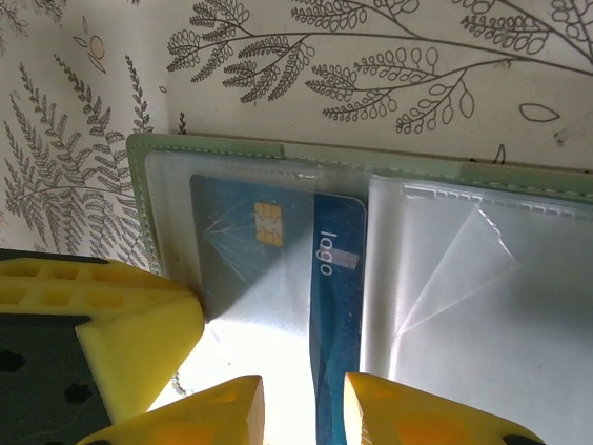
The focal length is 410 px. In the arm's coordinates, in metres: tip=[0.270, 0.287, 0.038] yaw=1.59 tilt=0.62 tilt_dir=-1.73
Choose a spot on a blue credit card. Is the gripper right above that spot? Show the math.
Blue credit card: at (336, 311)
Going straight down, the gripper lands at: (344, 353)
Error right in the image ≈ -0.002 m
Error up in the image ≈ 0.012 m
Image right, in the arm's axes = (cos(yaw), sin(yaw)) = (cos(1.59), sin(1.59)) = (-0.019, 1.000)
Image up, in the arm's axes = (-sin(yaw), cos(yaw)) = (-1.000, -0.019)
Move = error right × image right + error up × image up = -0.002 × (-0.019, 1.000) + 0.012 × (-1.000, -0.019) = (-0.012, -0.002) m
Goal = tip + move = (0.270, 0.287) + (-0.012, -0.002) = (0.258, 0.285) m
Length of the move = √((-0.012)² + (-0.002)²) = 0.012 m
Lined up (within 0.02 m)? 0.012 < 0.02, so yes
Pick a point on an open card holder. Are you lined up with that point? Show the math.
Open card holder: at (141, 169)
Going straight down, the gripper lands at: (344, 353)
Error right in the image ≈ -0.079 m
Error up in the image ≈ 0.041 m
Image right, in the arm's axes = (cos(yaw), sin(yaw)) = (cos(1.59), sin(1.59)) = (-0.019, 1.000)
Image up, in the arm's axes = (-sin(yaw), cos(yaw)) = (-1.000, -0.019)
Move = error right × image right + error up × image up = -0.079 × (-0.019, 1.000) + 0.041 × (-1.000, -0.019) = (-0.039, -0.080) m
Goal = tip + move = (0.270, 0.287) + (-0.039, -0.080) = (0.231, 0.207) m
Length of the move = √((-0.039)² + (-0.080)²) = 0.089 m
Lined up (within 0.02 m)? 0.089 ≥ 0.02, so no
